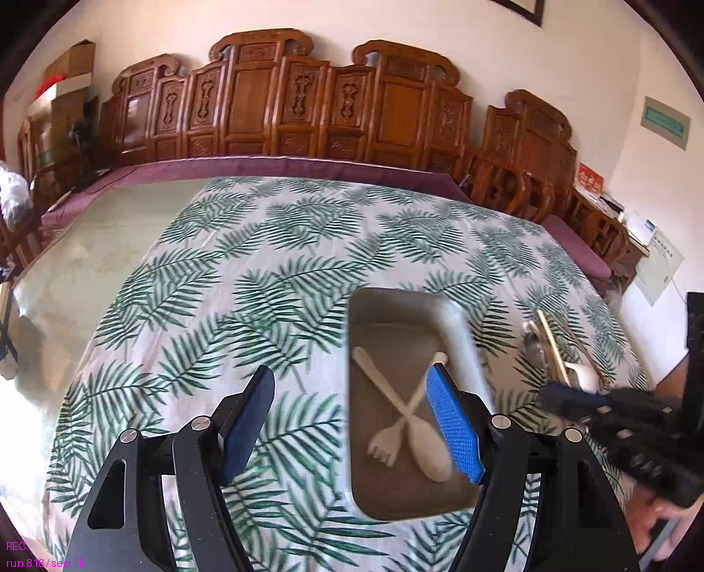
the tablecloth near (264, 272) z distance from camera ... 34 cm
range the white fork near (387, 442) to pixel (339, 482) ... 5 cm
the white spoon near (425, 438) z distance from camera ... 20 cm
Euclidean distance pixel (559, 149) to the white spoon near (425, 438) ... 174 cm
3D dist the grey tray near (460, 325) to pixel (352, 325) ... 11 cm
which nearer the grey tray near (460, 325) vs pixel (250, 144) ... the grey tray near (460, 325)
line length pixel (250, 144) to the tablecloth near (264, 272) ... 106 cm
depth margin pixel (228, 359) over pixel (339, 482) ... 6 cm
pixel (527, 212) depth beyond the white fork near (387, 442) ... 59 cm
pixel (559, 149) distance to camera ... 105 cm
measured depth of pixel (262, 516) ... 15 cm
